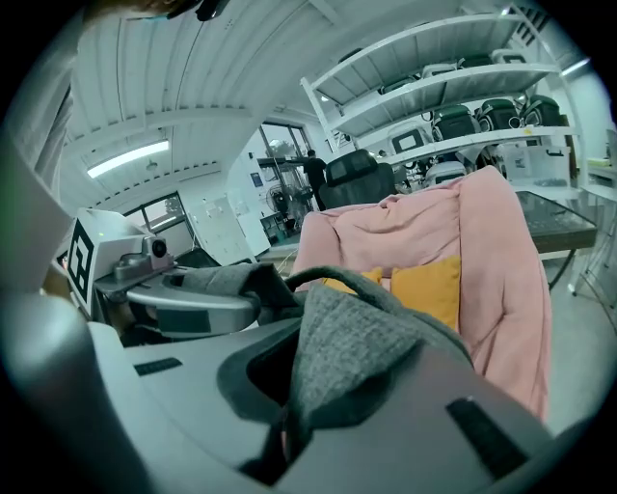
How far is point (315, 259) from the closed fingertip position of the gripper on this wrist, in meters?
0.39

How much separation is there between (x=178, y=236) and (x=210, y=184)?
1572mm

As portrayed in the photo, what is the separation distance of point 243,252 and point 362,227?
11.197 feet

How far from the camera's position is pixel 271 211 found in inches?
175.04

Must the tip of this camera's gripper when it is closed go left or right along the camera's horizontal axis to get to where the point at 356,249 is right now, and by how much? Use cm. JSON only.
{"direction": "right", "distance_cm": 15.1}

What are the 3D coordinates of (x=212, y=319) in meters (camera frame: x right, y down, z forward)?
(-0.075, 0.056, 0.091)

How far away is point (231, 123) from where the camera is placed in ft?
6.87

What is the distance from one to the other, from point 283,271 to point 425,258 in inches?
88.70

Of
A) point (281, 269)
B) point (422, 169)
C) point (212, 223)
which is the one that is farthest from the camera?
point (422, 169)

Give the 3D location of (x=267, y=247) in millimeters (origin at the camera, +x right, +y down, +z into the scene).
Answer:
(-1172, 29, 3803)

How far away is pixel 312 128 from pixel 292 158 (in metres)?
2.48

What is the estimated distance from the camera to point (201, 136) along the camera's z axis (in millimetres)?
2004

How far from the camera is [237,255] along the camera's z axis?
126.83 inches

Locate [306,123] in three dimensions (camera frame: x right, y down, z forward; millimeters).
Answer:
(-261, -6178, 6007)

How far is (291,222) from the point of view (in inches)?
189.79

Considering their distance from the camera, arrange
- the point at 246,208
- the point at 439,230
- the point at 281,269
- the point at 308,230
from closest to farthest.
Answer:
the point at 439,230 → the point at 308,230 → the point at 281,269 → the point at 246,208

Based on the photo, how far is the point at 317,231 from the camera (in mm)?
529

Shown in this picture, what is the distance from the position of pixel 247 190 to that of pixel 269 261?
96.80 inches

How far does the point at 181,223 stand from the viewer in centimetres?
288.9

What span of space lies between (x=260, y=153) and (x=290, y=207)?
7.436ft

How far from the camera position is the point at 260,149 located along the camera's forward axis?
14.685 feet

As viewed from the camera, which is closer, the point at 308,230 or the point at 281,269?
the point at 308,230

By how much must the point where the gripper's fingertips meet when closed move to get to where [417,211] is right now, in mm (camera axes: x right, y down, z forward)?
(287, -144, 221)

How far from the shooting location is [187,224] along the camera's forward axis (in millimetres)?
2995

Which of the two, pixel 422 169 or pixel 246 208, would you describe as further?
pixel 422 169

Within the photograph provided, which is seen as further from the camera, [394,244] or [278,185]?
[278,185]

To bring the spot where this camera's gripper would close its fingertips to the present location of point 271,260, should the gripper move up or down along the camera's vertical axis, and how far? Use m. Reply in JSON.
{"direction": "down", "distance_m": 0.242}
